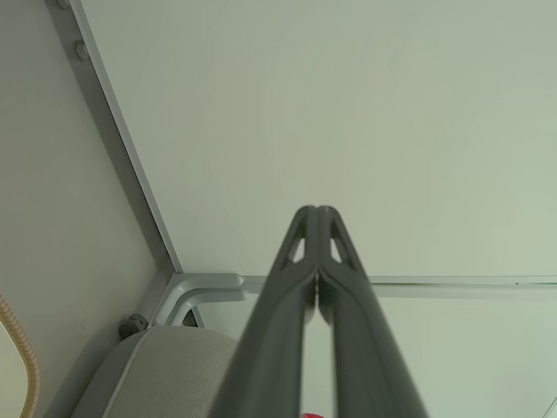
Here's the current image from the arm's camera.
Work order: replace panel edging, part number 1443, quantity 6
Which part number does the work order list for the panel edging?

The part number listed is 1443.

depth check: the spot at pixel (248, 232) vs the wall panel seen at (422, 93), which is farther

spot at pixel (248, 232)

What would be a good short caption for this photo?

Gripper facing plain pale panels

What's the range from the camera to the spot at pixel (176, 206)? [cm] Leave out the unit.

83.2

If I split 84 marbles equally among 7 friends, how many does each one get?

12 marbles

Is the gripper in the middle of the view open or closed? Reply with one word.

Closed

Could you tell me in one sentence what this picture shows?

A grey gripper points toward large pale panels with metal edging, with a rounded grey cushion-like object at the lower left and part of a tan cord or trim at the left edge.

